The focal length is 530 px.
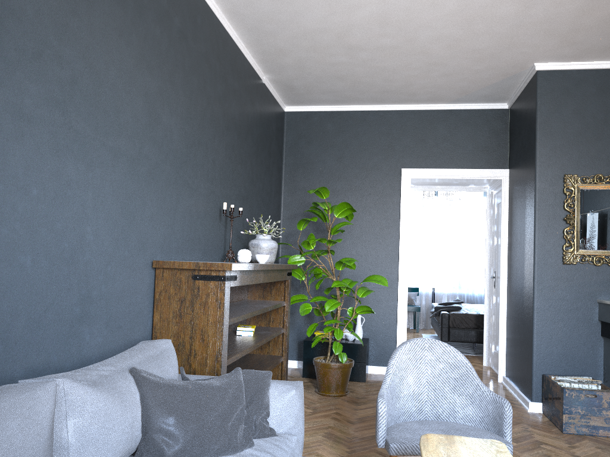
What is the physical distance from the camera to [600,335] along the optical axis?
4.42 metres

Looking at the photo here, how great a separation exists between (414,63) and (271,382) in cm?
331

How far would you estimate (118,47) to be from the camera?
2.51 m

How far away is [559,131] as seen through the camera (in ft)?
15.0

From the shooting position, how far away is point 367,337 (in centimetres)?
587

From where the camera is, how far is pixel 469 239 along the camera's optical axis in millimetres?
10124

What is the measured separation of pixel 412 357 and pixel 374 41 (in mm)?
2692

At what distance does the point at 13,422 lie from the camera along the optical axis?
141 centimetres

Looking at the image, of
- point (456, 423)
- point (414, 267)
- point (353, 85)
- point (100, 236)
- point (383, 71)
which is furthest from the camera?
point (414, 267)

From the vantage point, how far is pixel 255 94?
4.90 meters

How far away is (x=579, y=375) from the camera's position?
14.5 ft

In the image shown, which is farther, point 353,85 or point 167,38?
point 353,85

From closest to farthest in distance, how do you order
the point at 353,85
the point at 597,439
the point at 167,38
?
the point at 167,38 → the point at 597,439 → the point at 353,85

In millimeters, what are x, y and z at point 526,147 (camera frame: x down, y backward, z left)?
(-834, -4941, -2070)

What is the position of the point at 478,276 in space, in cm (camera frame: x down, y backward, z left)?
(75, -1000, -329)

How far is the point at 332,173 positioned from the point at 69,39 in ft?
13.5

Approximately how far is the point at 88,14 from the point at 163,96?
77 cm

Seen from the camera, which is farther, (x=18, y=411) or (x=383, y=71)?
(x=383, y=71)

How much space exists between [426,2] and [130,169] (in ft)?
7.66

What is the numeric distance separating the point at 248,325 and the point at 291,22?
2357 mm

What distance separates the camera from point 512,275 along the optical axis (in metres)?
5.36

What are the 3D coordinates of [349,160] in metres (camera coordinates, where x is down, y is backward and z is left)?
(-0.87, -6.01, -0.51)
